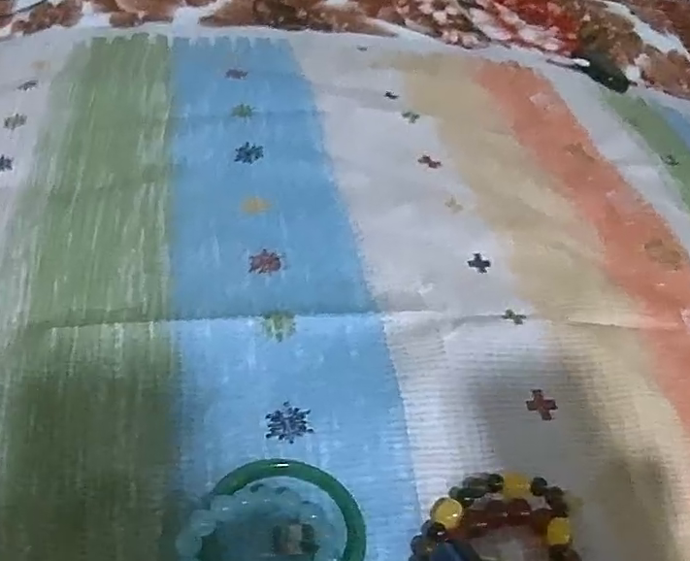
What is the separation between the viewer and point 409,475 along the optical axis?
0.902 ft

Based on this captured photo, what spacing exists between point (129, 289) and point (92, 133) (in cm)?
17.7

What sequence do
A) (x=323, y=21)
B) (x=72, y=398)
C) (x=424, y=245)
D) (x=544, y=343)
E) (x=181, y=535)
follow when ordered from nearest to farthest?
(x=181, y=535) < (x=72, y=398) < (x=544, y=343) < (x=424, y=245) < (x=323, y=21)

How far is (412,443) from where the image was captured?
0.287 metres

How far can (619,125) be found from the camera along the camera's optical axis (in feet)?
2.076

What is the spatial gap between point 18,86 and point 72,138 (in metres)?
0.120

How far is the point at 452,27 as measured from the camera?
71.0cm

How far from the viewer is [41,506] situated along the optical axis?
0.222m

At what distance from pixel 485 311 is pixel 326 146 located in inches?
7.28

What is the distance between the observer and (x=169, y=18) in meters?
0.612

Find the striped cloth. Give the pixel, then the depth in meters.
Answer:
(100, 290), 0.320 meters

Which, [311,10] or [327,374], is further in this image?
[311,10]

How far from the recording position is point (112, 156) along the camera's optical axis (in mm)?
413

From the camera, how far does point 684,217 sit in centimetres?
52.3

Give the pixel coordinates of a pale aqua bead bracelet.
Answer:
(275, 552)

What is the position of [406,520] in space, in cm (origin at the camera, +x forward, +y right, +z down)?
(25.9, 3.2, 10.8)

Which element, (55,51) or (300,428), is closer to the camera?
(300,428)

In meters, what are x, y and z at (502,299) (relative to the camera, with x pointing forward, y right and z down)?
(0.372, 0.100, 0.009)

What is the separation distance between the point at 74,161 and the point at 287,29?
1.082 feet
